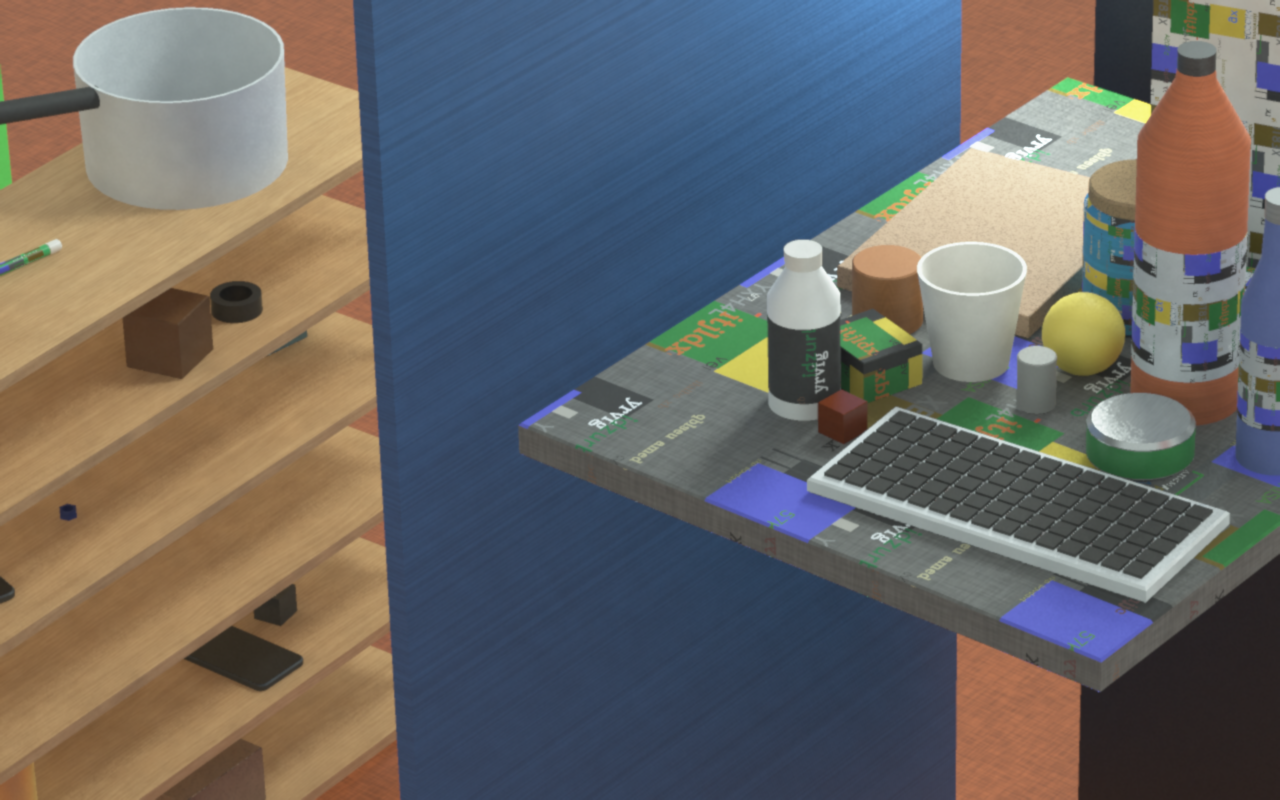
the bottle seen at column 803, row 334 z distance from camera: 13 feet
the point at column 777, row 563/the keyboard seen at column 1020, row 503 farther from lens: the point at column 777, row 563
which nearer the cylinder seen at column 1036, row 379 or the point at column 335, row 357: the cylinder seen at column 1036, row 379
nearer item, the box seen at column 878, row 357 vs the point at column 1277, row 565: the box seen at column 878, row 357
